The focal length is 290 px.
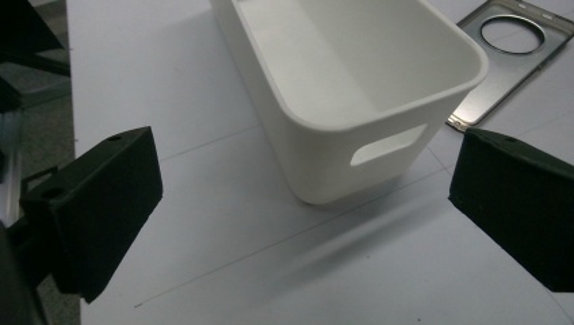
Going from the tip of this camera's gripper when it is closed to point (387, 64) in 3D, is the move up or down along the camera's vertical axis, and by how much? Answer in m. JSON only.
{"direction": "up", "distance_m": 0.063}

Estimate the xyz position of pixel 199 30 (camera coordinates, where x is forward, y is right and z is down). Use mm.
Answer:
(303, -91, -137)

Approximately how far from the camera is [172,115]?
0.807ft

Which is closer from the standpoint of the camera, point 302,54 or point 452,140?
point 452,140

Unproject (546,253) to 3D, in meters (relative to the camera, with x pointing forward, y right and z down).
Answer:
(0.062, 0.055, 0.019)

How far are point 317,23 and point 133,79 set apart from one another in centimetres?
18.3

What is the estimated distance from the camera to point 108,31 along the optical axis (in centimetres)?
30.9

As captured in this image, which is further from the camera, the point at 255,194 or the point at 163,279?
the point at 255,194

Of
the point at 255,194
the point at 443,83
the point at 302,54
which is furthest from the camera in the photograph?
the point at 302,54

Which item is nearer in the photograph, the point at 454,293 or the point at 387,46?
the point at 454,293

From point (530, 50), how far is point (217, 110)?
0.287m

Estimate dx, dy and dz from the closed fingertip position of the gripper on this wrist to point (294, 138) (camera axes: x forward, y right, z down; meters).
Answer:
(0.020, -0.002, -0.006)

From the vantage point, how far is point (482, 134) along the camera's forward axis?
78 mm

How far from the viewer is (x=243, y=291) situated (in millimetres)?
174

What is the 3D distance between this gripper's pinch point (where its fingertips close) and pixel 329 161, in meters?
0.034

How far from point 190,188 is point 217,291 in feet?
0.242

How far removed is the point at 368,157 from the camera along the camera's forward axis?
0.155 m

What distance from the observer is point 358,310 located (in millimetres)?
166

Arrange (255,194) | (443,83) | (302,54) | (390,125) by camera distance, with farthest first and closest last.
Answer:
(302,54), (255,194), (443,83), (390,125)

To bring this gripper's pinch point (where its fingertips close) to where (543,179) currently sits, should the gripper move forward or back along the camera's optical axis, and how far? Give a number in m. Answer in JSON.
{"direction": "back", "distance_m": 0.047}

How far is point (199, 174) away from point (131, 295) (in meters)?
0.088

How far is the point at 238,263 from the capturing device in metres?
0.182

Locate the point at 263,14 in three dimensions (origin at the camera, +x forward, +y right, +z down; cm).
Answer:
(30.7, -2.5, -15.6)

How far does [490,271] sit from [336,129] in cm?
14.2

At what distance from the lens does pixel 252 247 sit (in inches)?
7.37

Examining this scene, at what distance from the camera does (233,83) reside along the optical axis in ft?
0.861
